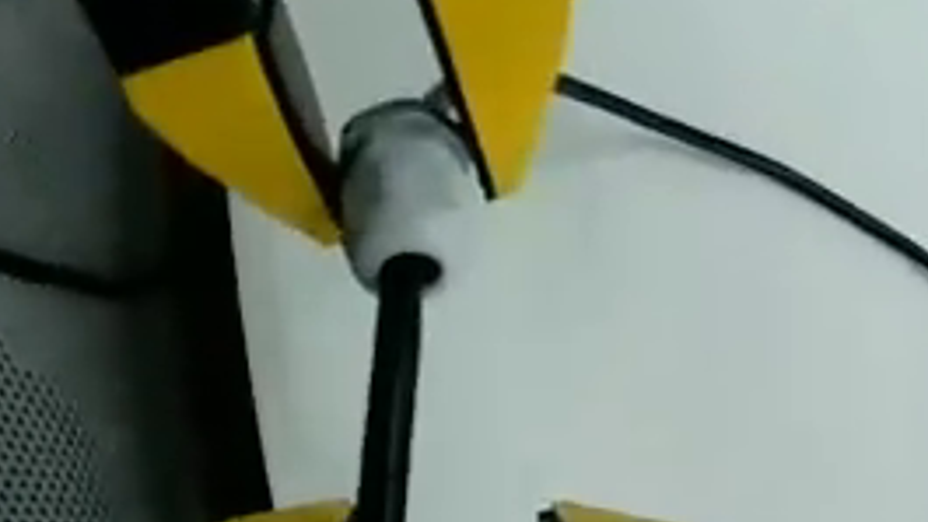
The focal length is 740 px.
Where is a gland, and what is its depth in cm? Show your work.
Pixel: (397, 190)
Opposite edges: (341, 201), (477, 184)
Size in the image = √((477 − 341)² + (201 − 184)²) = 137 px
Actual size ≈ 2.0 cm
Distance from the camera = focal length × actual size / size in the image = 740 × 2.0 / 137 = 10.8 cm
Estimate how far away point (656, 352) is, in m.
0.22
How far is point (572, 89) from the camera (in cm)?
25.1
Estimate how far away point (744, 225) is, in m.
0.25
